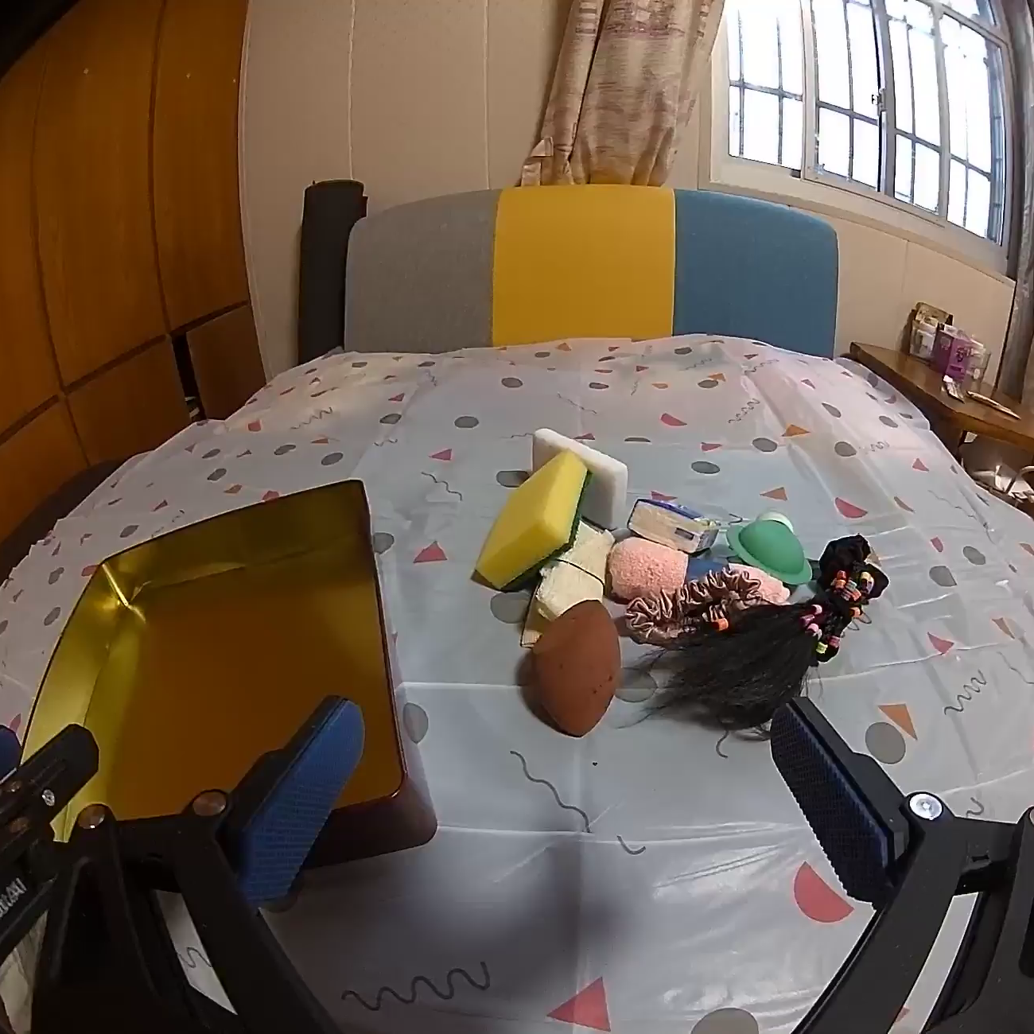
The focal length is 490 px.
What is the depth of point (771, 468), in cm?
50.5
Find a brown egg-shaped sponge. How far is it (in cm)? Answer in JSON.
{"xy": [576, 654], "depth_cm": 24.5}
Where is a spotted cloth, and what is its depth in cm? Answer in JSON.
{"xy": [638, 874], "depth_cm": 19.0}
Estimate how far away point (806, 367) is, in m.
0.672
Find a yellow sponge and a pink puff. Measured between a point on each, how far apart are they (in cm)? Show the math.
Yellow sponge: at (536, 522), depth ≈ 31.3 cm
Pink puff: at (642, 569), depth ≈ 32.5 cm
Difference in the image plane ≈ 7.6 cm
Depth difference = 32.5 - 31.3 = 1.2 cm
Straight-line distance = sqrt(difference in the image plane^2 + depth difference^2) = sqrt(7.6^2 + 1.2^2) = 7.7 cm
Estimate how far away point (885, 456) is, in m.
0.514
